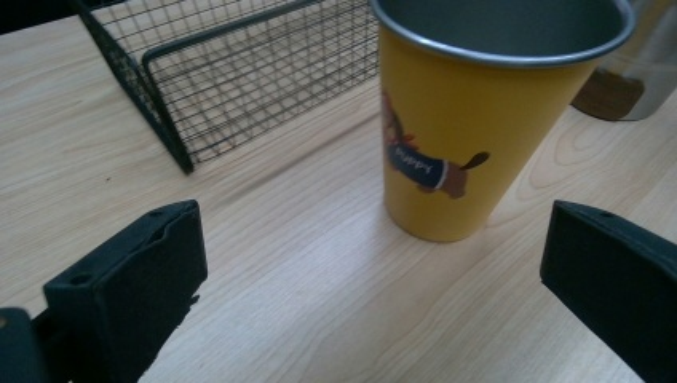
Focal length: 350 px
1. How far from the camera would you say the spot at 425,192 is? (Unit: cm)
Around 15.5 centimeters
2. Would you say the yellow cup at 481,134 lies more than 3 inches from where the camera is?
Yes
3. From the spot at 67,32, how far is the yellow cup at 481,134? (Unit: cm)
Around 43.1 centimeters
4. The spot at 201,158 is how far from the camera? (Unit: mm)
Around 233 millimeters
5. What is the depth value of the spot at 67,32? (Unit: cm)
Around 35.6 centimeters
